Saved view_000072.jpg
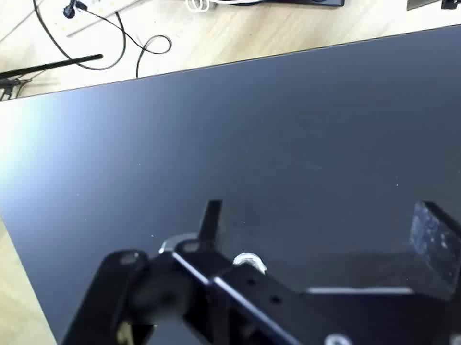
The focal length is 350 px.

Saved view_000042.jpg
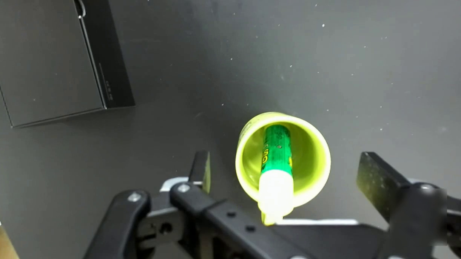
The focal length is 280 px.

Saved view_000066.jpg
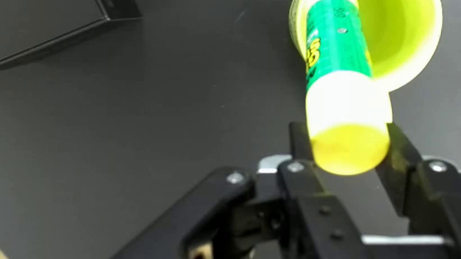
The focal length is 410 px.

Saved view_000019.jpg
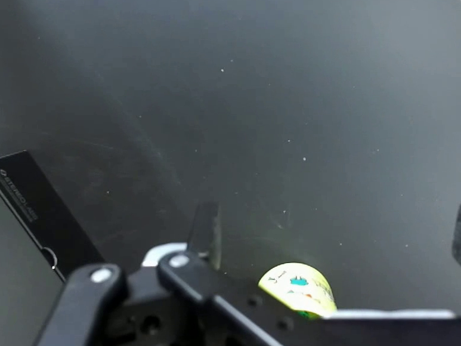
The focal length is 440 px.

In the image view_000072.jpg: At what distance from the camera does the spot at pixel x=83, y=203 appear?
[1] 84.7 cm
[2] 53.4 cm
[2] 53.4 cm
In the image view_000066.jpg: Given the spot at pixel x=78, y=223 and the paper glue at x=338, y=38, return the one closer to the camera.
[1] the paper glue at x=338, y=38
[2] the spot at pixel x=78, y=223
[1] the paper glue at x=338, y=38
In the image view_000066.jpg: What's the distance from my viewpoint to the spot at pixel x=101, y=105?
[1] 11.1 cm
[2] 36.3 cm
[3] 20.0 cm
[2] 36.3 cm
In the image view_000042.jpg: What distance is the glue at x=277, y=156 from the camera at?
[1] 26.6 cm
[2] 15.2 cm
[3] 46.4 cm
[1] 26.6 cm
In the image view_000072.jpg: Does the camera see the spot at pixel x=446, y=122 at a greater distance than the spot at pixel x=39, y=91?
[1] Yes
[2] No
[2] No
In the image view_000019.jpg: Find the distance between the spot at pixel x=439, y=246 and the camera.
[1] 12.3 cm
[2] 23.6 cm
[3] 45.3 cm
[3] 45.3 cm
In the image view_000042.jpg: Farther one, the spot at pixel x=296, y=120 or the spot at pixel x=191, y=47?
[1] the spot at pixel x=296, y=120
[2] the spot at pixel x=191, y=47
[2] the spot at pixel x=191, y=47
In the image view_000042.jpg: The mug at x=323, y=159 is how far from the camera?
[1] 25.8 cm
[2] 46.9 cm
[1] 25.8 cm
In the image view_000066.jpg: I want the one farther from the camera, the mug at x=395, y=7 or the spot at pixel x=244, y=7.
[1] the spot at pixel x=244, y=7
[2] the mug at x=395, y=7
[1] the spot at pixel x=244, y=7
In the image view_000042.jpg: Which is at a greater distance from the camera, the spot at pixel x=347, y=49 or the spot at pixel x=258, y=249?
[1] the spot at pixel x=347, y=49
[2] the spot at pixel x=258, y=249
[1] the spot at pixel x=347, y=49
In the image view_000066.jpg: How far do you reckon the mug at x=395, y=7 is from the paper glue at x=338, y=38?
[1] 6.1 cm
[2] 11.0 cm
[2] 11.0 cm
